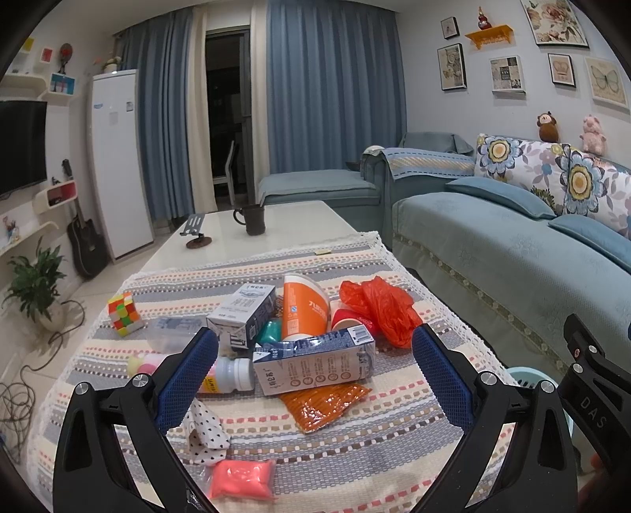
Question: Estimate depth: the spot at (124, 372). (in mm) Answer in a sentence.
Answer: The distance from the camera to the spot at (124, 372) is 257 millimetres.

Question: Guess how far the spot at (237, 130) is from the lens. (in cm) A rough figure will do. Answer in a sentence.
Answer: The camera sees the spot at (237, 130) at a depth of 278 centimetres.

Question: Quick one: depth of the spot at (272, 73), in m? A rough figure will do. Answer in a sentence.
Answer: Seen from the camera, the spot at (272, 73) lies at a depth of 1.83 metres.

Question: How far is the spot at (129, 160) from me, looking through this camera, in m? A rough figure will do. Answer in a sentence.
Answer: The estimated depth of the spot at (129, 160) from the camera is 1.51 metres.

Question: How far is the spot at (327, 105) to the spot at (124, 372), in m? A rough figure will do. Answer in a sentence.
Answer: Taking depth into account, the spot at (327, 105) and the spot at (124, 372) are 2.52 metres apart.

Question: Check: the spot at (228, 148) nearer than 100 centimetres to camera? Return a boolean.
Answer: False

